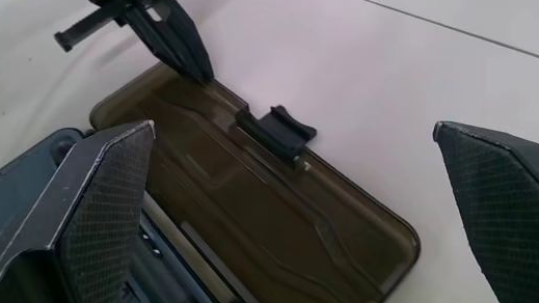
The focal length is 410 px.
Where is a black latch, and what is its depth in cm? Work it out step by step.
Location: (278, 132)
Edges: (261, 143), (286, 111)
Size in the image = √((286 - 261)² + (143 - 111)²) = 41 px
Actual size ≈ 2.6 cm
Depth = focal length · actual size / size in the image = 410 · 2.6 / 41 = 26.0 cm
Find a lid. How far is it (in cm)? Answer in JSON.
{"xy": [303, 246], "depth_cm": 21.4}
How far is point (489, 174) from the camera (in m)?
0.080
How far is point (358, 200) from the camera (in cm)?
22.6
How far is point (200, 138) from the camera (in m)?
0.266
